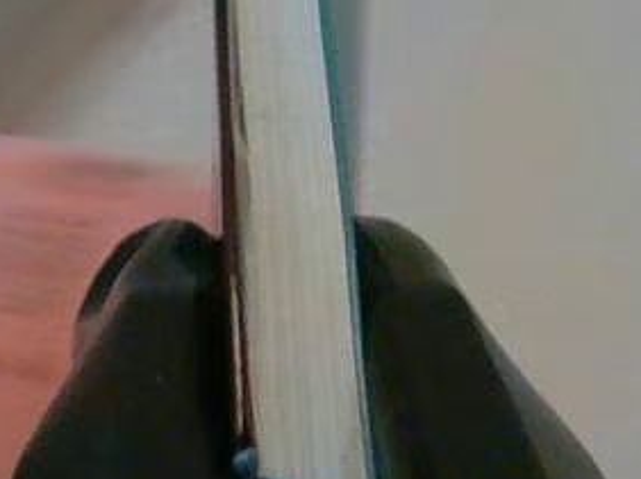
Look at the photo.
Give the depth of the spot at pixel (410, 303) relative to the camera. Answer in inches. Looks like 3 inches.
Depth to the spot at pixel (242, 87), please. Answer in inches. About 3 inches.
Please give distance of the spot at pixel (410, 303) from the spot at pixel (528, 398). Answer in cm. Approximately 1 centimetre.
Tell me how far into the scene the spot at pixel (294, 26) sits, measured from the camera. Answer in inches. The spot at pixel (294, 26) sits about 3 inches away.
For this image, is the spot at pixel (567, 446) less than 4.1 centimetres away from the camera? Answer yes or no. no
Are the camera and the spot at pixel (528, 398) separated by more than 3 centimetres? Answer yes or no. yes
